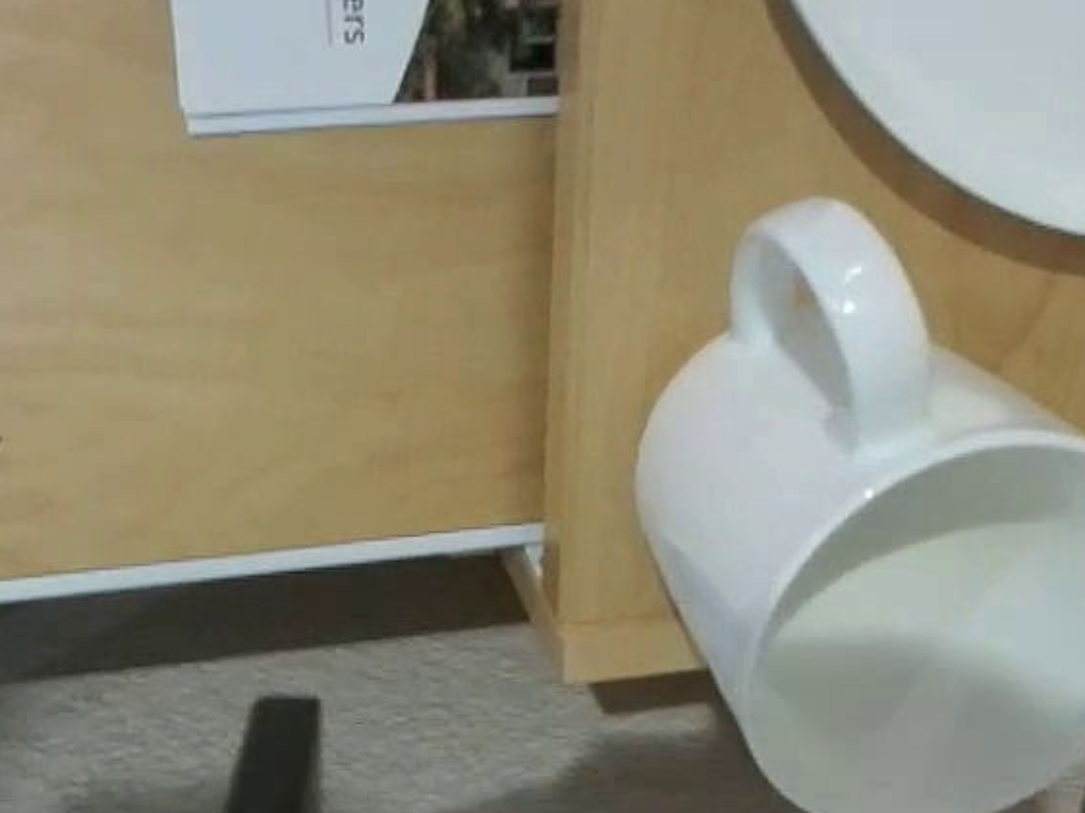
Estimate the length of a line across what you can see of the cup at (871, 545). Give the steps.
True size: about 8.1 cm
Opposite edges: (730, 702), (1013, 388)
Size in pixels = sqrt((1013 - 730)^2 + (702 - 388)^2) = 423 px
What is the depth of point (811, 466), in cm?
26.6
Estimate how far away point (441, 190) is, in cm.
34.3
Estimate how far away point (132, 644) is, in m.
0.573
